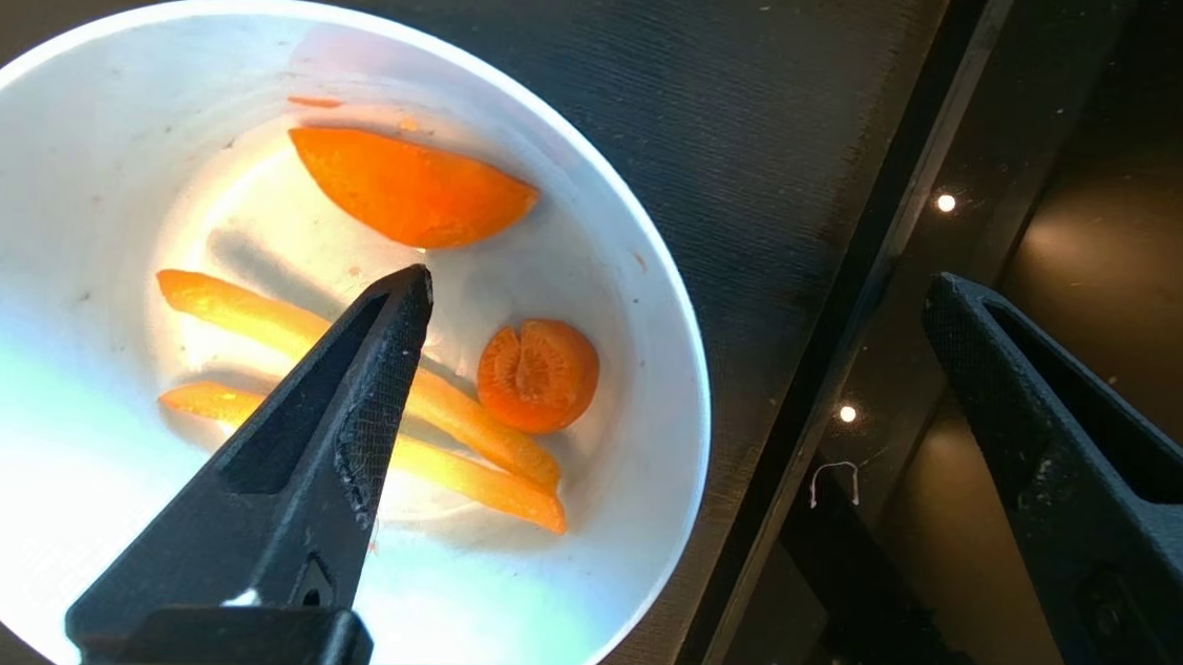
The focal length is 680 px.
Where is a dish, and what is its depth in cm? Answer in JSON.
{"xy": [82, 197], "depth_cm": 11.2}
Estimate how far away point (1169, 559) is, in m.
0.068
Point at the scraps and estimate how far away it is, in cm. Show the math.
Position in the image: (408, 183)
Opposite edges: (304, 165), (517, 222)
Apparent span = √((517 - 304)² + (222 - 165)²) = 220 px
True span ≈ 4.2 cm
Depth = focal length · true span / apparent span = 680 · 4.2 / 220 = 13.0 cm
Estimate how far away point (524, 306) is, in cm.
14.2
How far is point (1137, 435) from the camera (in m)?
0.084
